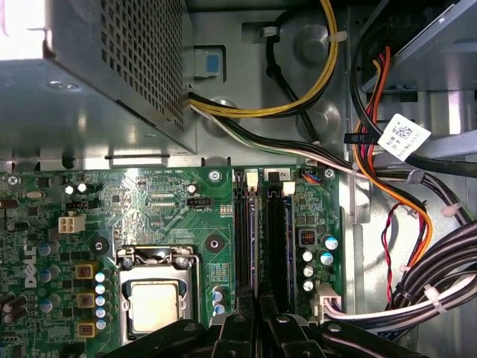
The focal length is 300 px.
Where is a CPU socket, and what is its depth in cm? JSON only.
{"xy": [153, 303], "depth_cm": 18.3}
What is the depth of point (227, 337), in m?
0.091
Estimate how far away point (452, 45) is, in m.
0.130
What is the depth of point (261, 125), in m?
0.196
